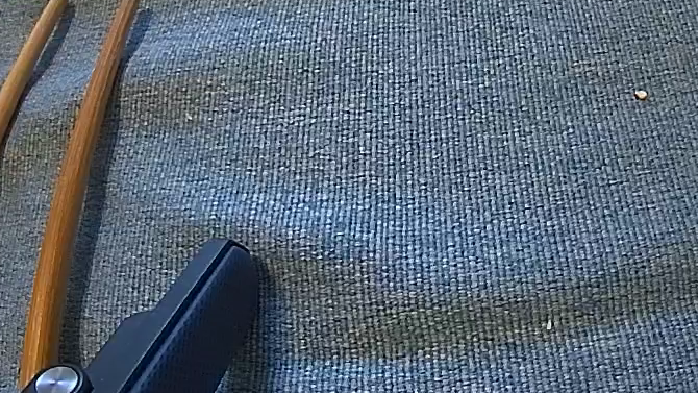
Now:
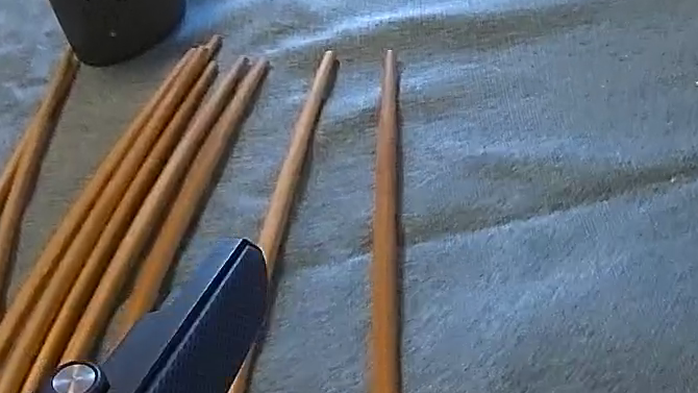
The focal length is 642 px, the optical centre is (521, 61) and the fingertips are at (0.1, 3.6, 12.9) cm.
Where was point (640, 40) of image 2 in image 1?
out of view
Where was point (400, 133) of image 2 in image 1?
[105, 152]
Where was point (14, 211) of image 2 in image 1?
out of view
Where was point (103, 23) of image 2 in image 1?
out of view
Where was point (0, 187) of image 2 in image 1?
out of view
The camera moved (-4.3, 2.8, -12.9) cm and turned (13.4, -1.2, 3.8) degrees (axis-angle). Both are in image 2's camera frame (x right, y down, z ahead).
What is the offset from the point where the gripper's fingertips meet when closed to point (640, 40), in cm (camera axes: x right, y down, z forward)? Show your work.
Same point in image 1: out of view, so can't triangulate
Depth by eye: about 28.5 cm
Right of the camera = (x - centre x) * depth / focal length = (640 - 521) * 28.5 / 642 = 5.3 cm
Down from the camera = (y - centre y) * depth / focal length = (40 - 61) * 28.5 / 642 = -0.9 cm
From the fingertips = (right, down, depth) - fingertips = (5.3, -0.9, 28.5) - (0.1, 3.6, 12.9) = (5.2, -4.5, 15.6) cm
Between the fingers? no
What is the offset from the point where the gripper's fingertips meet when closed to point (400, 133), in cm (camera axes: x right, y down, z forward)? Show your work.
Same point in image 1: (105, 152)
Lens distortion: too large to triangulate
Depth by eye: about 24.7 cm
Right of the camera = (x - centre x) * depth / focal length = (400 - 521) * 24.7 / 642 = -4.7 cm
Down from the camera = (y - centre y) * depth / focal length = (133 - 61) * 24.7 / 642 = 2.8 cm
From the fingertips = (right, down, depth) - fingertips = (-4.7, 2.8, 24.7) - (0.1, 3.6, 12.9) = (-4.8, -0.8, 11.8) cm
Between the fingers? no
